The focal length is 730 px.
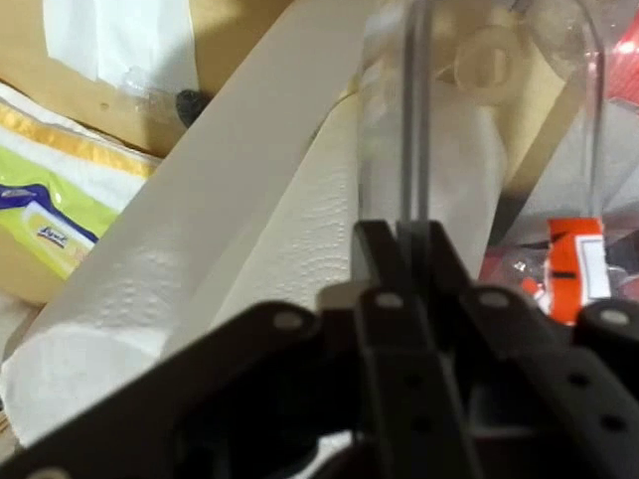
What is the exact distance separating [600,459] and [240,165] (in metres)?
0.192

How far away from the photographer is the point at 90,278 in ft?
0.771

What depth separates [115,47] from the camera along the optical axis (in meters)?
0.495

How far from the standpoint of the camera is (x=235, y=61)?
1.539ft

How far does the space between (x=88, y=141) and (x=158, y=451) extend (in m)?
0.498

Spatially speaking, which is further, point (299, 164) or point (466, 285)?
point (299, 164)

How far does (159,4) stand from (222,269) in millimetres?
294

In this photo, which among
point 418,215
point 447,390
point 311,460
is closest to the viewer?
point 447,390

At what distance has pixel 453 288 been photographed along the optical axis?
14.0cm

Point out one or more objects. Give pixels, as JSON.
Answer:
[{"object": "orange-red packet", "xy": [576, 270]}]

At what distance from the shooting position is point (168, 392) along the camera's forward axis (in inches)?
4.02

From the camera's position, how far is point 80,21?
48.9 cm

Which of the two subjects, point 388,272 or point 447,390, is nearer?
point 447,390

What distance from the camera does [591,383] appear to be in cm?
10.1

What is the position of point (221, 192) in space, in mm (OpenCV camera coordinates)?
(-34, -16, 251)

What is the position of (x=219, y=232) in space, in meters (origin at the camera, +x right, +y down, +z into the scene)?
(-0.033, -0.002, 0.235)

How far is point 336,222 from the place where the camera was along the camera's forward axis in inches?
9.41

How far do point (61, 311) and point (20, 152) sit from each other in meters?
0.372
